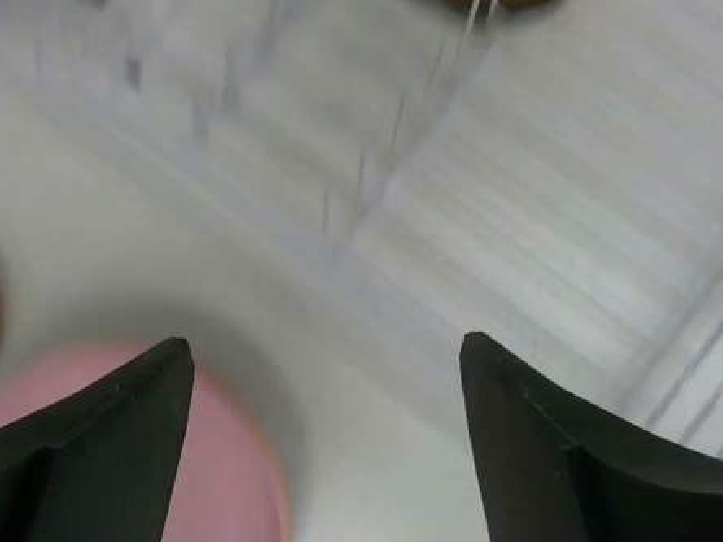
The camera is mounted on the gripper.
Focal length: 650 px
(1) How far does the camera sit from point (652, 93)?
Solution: Its depth is about 36.6 centimeters.
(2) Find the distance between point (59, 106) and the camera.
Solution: It's roughly 38.7 centimeters from the lens.
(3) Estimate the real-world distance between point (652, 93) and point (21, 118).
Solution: I get 37.8 centimeters.
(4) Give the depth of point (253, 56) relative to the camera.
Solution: Roughly 38.3 centimeters.
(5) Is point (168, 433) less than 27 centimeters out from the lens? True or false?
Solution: true
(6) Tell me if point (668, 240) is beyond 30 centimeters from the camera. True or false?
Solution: true
